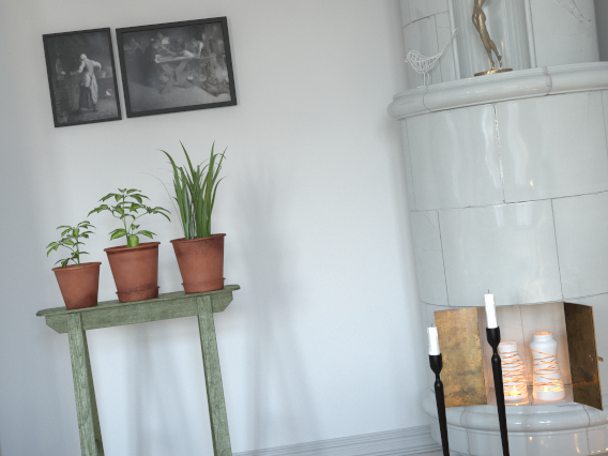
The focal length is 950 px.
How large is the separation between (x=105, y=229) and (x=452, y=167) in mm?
1311

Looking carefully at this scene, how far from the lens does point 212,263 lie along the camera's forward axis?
3057mm

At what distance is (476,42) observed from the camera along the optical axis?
311 cm

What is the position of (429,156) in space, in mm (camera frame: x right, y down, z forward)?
(403, -229, 3112)

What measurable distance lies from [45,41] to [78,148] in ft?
1.34

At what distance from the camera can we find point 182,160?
3.55 m

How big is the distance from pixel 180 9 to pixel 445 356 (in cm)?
160

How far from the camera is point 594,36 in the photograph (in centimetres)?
314

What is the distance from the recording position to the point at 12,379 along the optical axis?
3.48 m

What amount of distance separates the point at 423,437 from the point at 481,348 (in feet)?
2.57

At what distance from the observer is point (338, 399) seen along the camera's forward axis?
368 cm

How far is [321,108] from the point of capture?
363 cm

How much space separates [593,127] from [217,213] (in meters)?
1.37

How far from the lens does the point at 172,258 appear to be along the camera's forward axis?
3558 millimetres

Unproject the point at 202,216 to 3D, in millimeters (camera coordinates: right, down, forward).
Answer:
(-328, -36, 3064)

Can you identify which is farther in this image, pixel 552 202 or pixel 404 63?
pixel 404 63

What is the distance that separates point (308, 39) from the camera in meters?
3.61

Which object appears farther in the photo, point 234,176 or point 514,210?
point 234,176

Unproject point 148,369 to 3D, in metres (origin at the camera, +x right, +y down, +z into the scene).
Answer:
(-0.59, 0.54, 3.56)

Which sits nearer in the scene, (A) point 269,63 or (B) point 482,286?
(B) point 482,286

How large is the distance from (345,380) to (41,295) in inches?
47.4
